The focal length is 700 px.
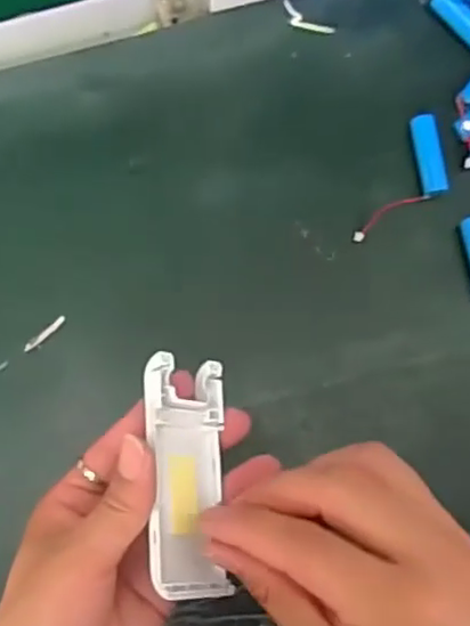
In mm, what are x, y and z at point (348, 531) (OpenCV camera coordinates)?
(40, 81, 257)

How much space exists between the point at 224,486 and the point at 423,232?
8.69 inches

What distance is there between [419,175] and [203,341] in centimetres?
16.6

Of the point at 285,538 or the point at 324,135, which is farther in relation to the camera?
the point at 324,135

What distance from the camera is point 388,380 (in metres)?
0.427

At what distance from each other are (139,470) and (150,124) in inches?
9.80

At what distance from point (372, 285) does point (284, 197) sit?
77mm

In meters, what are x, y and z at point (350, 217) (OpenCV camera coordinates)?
(0.068, -0.057, 0.450)

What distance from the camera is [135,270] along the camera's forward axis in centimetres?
43.9

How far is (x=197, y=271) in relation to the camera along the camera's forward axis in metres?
0.439

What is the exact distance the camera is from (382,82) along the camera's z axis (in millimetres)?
473

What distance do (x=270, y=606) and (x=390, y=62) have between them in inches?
13.81

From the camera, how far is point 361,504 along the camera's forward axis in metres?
0.263

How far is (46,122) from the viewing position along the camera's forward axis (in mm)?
451

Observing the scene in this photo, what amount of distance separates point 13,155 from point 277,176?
6.67 inches

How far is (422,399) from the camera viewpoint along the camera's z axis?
0.427m

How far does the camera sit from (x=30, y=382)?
16.56 inches

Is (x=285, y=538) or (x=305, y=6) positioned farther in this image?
(x=305, y=6)

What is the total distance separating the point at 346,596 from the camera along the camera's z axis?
245 mm

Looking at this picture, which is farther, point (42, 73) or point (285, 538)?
point (42, 73)

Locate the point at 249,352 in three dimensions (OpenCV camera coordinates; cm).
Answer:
(0.7, 2.6, 42.9)
